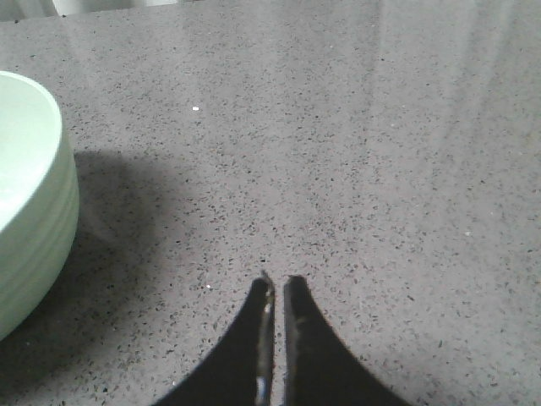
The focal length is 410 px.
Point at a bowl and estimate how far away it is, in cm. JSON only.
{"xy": [25, 194], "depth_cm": 17.6}
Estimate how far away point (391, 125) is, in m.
0.341
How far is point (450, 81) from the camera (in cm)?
37.7
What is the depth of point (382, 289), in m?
0.238
